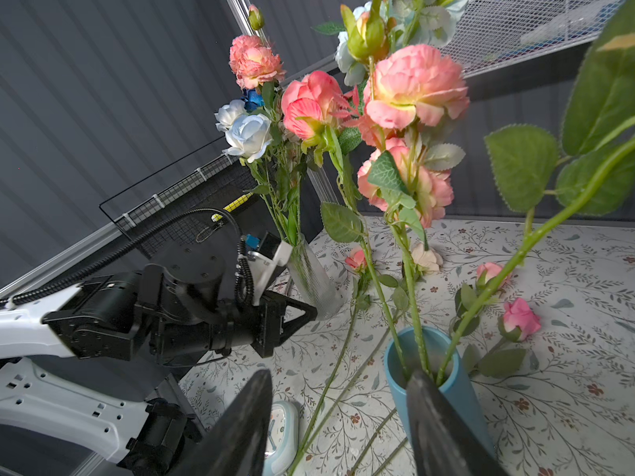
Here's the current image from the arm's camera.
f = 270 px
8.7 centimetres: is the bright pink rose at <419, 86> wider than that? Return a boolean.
false
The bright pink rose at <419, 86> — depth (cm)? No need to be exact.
Depth: 17 centimetres.
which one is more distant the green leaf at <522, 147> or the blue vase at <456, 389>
Looks like the blue vase.
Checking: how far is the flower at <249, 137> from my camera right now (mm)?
Estimated at 399 millimetres.
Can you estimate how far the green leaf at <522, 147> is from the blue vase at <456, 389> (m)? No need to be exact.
0.20 metres
